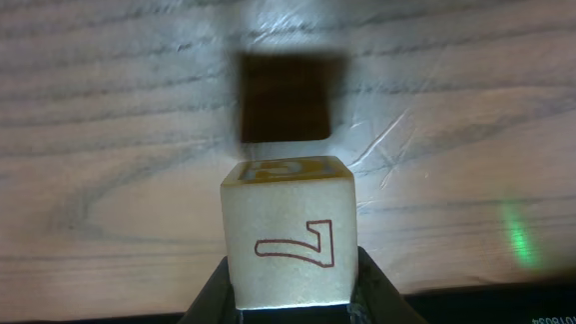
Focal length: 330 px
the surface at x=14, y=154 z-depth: 9.8 cm
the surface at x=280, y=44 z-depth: 7.1 cm
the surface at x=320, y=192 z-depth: 7.6 cm
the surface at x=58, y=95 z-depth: 8.0 cm
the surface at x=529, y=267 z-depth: 20.2 cm
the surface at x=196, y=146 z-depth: 9.8 cm
